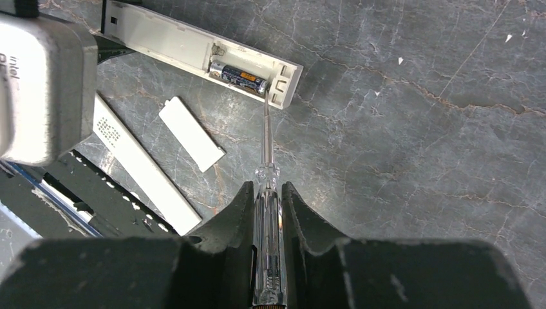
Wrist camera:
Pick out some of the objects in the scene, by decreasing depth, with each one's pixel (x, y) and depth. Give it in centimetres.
1. white plastic device: [176, 210]; 24.7 cm
2. white plastic device: [177, 117]; 22.6 cm
3. white plastic device: [187, 47]; 18.9 cm
4. black battery: [247, 81]; 18.3 cm
5. white plastic device: [48, 64]; 7.2 cm

